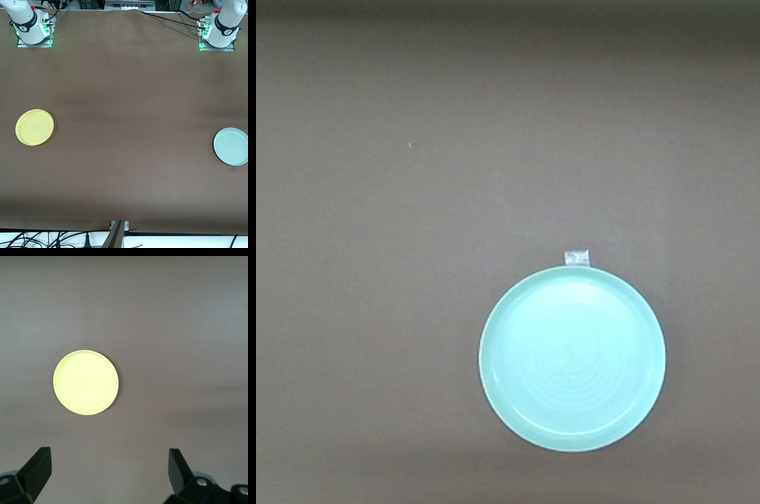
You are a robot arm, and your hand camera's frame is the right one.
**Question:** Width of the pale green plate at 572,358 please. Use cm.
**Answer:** 18.7cm.

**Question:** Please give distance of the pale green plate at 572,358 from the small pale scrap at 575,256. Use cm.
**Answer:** 10.4cm.

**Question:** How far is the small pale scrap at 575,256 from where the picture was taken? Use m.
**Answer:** 0.595m.

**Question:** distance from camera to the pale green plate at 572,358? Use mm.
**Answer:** 592mm.

